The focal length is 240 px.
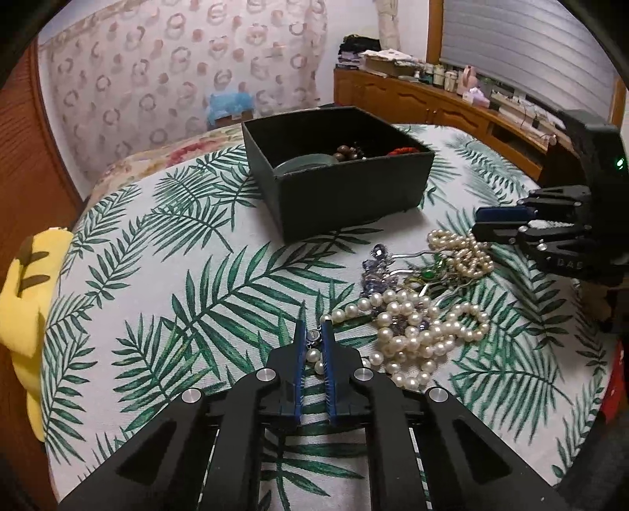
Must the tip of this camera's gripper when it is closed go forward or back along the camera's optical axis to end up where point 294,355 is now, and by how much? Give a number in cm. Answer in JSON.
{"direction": "back", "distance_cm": 3.6}

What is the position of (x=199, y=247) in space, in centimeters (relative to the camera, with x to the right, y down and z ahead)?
(-8.9, -1.5, 17.3)

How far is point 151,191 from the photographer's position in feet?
0.764

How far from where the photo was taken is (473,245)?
156mm

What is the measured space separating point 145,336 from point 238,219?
0.118 m

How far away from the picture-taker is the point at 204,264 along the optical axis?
16.3cm

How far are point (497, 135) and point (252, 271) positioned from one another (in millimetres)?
1436

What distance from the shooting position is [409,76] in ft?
4.025

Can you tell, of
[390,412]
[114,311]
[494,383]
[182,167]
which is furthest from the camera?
[182,167]

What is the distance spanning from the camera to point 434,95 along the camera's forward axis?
105.1cm

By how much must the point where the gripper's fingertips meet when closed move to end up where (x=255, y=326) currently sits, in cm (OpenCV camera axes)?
(-3.4, 0.0, 0.4)

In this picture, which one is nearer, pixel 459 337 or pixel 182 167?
pixel 459 337

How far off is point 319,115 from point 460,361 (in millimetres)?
254

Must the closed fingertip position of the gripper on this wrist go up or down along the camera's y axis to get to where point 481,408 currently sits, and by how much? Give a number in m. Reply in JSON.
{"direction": "down", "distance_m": 0.046}

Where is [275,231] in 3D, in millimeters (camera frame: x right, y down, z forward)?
(-29, -28, 182)

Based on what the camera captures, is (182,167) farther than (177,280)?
Yes

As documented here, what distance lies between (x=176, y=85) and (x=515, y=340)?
2.181 m

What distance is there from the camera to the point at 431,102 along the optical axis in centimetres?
109.9

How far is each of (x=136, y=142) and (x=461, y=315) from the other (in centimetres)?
222.3

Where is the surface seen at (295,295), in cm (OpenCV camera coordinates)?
(-1.2, 1.7, 14.7)

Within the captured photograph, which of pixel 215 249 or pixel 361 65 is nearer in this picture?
pixel 215 249

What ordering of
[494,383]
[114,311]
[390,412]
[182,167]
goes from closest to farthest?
[390,412], [494,383], [114,311], [182,167]

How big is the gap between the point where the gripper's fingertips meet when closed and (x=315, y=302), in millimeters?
20

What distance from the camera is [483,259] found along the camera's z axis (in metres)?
0.152

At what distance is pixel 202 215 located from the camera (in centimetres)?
19.8

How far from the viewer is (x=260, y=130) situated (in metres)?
0.208

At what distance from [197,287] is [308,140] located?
189 mm
